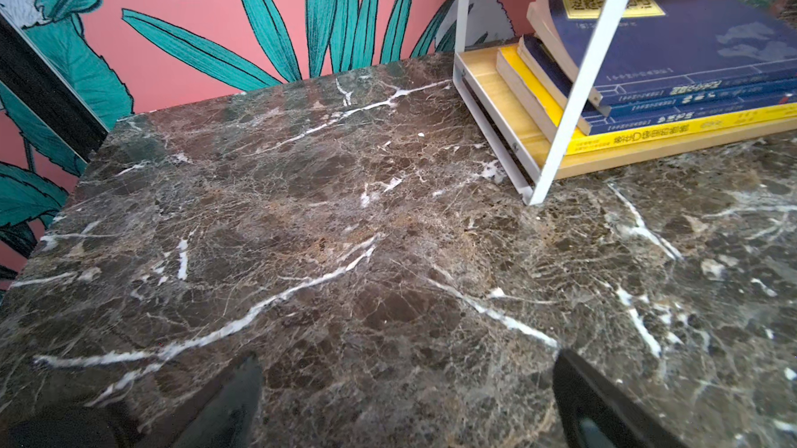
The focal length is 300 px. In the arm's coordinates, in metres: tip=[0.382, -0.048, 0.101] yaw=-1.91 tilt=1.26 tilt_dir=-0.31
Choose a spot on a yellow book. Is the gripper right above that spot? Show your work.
Yellow book: pixel (679, 124)
Spot straight below the gripper: (416, 427)
Gap right in the picture ≈ 0.204 m
Gap up in the picture ≈ 0.160 m
Picture right, in the arm's axes = (cos(yaw), sin(yaw)) = (cos(-1.91), sin(-1.91)) = (-0.333, -0.943)
Picture up, in the arm's axes = (-sin(yaw), cos(yaw)) = (0.943, -0.333)
Move = gap right * picture right + gap up * picture up = 0.204 * (-0.333, -0.943) + 0.160 * (0.943, -0.333) = (0.083, -0.246) m
Goal = tip + move = (0.382, -0.048) + (0.083, -0.246) = (0.465, -0.294) m
Distance to move = sqrt(0.083^2 + (-0.246)^2) = 0.260 m
Lined up (within 0.02 m)? 0.260 >= 0.02, so no
